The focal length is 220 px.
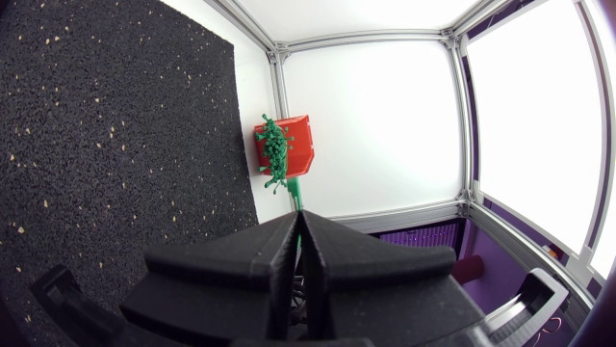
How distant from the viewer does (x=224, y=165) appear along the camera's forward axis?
382mm

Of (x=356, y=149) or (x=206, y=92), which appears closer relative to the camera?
(x=206, y=92)

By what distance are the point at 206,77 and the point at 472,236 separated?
123.12 inches

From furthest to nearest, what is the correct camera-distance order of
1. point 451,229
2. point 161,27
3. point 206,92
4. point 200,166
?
point 451,229
point 206,92
point 200,166
point 161,27

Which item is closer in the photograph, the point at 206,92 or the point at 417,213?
the point at 206,92

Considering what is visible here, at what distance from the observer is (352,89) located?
784 mm

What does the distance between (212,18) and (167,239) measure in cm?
42.9

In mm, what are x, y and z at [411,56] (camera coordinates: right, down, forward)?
(446, -399, 716)

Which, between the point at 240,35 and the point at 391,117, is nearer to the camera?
the point at 240,35

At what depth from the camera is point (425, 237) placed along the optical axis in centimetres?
238.4

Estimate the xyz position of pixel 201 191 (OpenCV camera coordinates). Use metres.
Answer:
(-0.146, 0.051, 0.302)

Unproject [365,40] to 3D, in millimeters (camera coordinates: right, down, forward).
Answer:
(253, -445, 719)

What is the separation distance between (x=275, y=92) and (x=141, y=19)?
2.099ft

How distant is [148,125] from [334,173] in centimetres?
71.7

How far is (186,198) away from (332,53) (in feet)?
2.431

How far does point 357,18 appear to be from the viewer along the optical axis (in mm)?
616

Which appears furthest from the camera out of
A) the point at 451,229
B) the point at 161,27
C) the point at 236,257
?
the point at 451,229

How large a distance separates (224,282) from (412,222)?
0.925m

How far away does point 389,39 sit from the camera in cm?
70.2

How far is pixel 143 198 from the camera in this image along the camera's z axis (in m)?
0.192

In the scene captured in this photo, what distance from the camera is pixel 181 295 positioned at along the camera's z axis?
1.28 inches

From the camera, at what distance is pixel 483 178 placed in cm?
63.0

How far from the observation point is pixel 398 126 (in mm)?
774
